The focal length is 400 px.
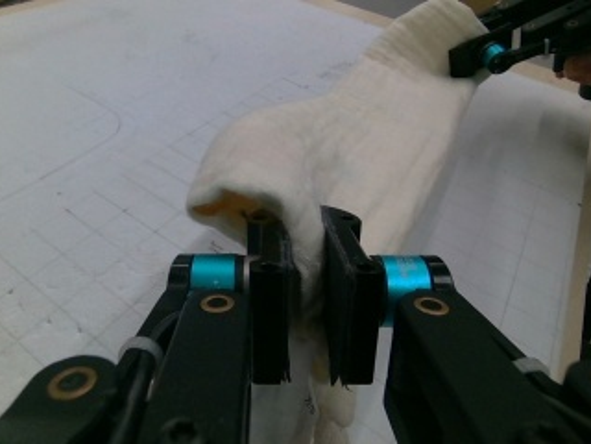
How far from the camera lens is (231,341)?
0.060 m

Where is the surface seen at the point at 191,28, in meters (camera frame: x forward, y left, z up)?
(0.399, 0.107, 0.197)

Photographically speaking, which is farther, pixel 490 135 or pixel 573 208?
pixel 490 135

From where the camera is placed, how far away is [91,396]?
0.050 metres

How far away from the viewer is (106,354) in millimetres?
159

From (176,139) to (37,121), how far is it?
0.314ft

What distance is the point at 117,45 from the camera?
35.1cm

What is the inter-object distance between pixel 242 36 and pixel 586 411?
418 millimetres

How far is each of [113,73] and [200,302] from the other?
31.1 cm

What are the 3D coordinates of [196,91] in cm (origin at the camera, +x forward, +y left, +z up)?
(31.3, 7.9, 10.4)

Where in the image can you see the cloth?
(349,150)

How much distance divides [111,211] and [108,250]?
1.10 inches

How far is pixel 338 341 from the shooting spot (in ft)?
0.281

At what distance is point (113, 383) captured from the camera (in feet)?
0.173

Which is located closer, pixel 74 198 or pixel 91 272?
pixel 91 272

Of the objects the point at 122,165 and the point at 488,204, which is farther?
the point at 488,204

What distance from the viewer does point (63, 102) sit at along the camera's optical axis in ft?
0.907

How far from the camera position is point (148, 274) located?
0.189 m
